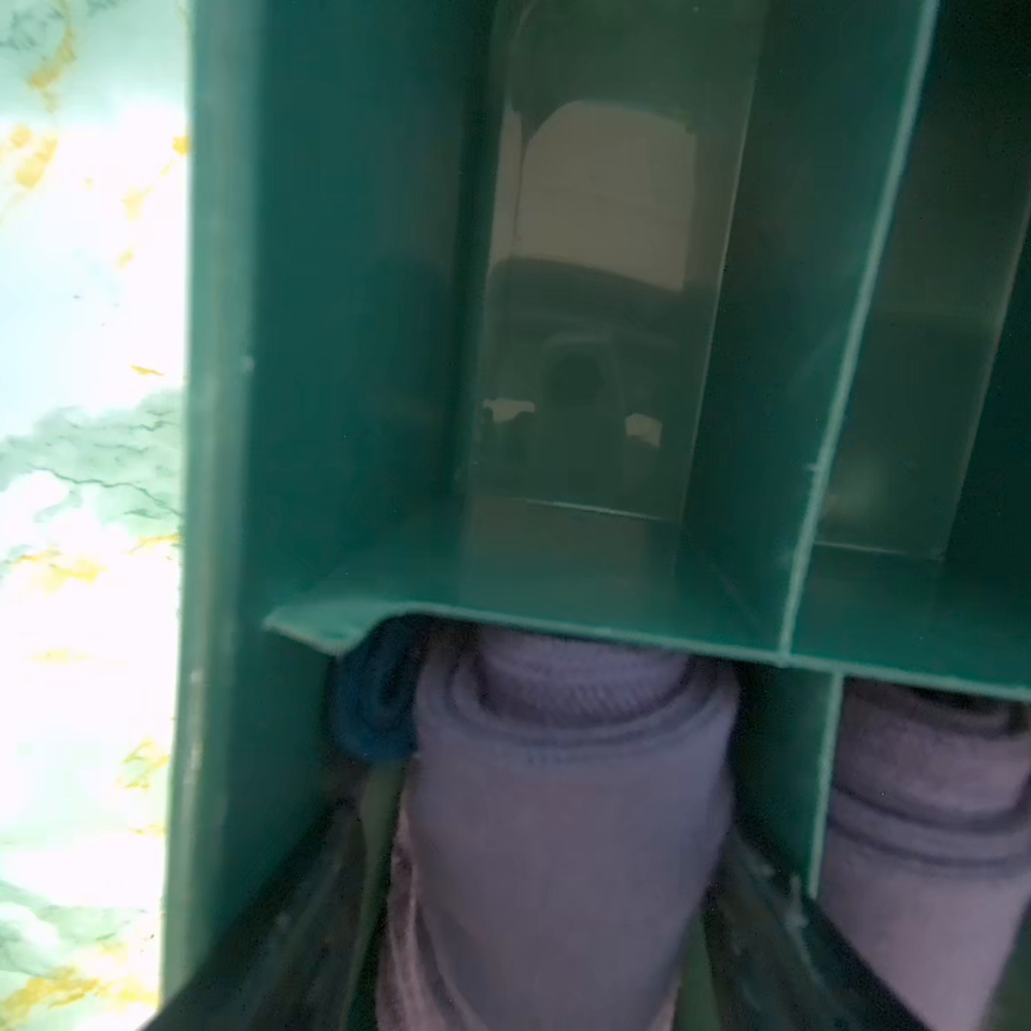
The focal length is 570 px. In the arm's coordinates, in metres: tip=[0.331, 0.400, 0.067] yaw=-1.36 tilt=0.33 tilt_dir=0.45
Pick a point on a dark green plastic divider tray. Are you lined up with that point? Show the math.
Dark green plastic divider tray: pixel (918, 435)
Where the gripper would land: (539, 682)
Offset right in the picture ≈ 0.084 m
Offset up in the picture ≈ 0.058 m
Picture right, in the arm's axes = (cos(yaw), sin(yaw)) = (cos(-1.36), sin(-1.36)) = (0.209, -0.978)
Picture up, in the arm's axes = (-sin(yaw), cos(yaw)) = (0.978, 0.209)
Move = offset right * picture right + offset up * picture up = 0.084 * (0.209, -0.978) + 0.058 * (0.978, 0.209) = (0.074, -0.070) m
Goal = tip + move = (0.331, 0.400) + (0.074, -0.070) = (0.405, 0.330) m
Distance to move = sqrt(0.074^2 + (-0.070)^2) = 0.102 m
Lined up (within 0.02 m)? 0.102 >= 0.02, so no
